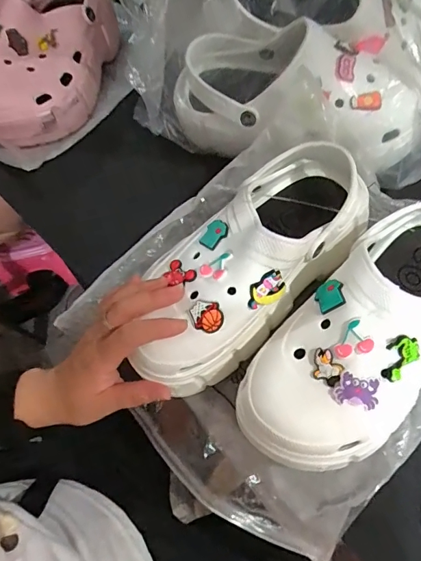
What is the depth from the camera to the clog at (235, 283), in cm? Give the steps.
Opposite edges: (138, 373), (352, 159)
Actual size parallel to the image plane ~ 24.7 cm
Size in the image = sqrt((352 - 138)**2 + (373 - 159)**2) = 303 px
Focal length ~ 420 px
Distance = focal length * actual size / size in the image = 420 * 24.7 / 303 = 34.2 cm
